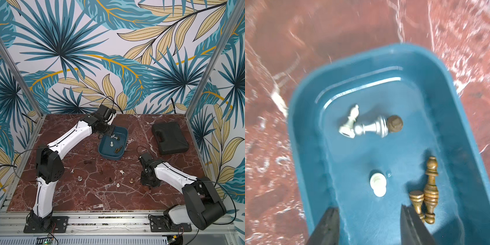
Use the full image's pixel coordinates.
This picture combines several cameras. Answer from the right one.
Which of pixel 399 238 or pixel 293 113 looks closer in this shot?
pixel 293 113

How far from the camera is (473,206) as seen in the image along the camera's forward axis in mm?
212

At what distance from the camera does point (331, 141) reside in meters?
0.247

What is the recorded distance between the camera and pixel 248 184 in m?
0.251

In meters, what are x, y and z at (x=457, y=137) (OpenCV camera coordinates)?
(0.093, 0.014, 0.204)

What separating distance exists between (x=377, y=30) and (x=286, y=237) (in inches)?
10.61

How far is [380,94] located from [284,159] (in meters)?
0.143

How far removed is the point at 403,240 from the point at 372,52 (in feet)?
0.494

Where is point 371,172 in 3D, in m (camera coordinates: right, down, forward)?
(0.004, 0.056, 0.245)

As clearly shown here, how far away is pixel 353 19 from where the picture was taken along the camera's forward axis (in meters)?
0.261

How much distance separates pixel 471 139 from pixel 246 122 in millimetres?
264

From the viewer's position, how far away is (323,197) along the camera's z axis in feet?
0.719

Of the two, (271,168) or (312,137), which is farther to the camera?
(271,168)

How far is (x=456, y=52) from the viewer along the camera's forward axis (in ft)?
0.841

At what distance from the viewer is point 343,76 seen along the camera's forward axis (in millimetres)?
215

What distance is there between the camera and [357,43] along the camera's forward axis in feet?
0.850

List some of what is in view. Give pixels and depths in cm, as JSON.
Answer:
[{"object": "storage box", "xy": [307, 141], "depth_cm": 21.2}, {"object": "white pawn", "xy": [377, 183], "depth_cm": 23.5}]
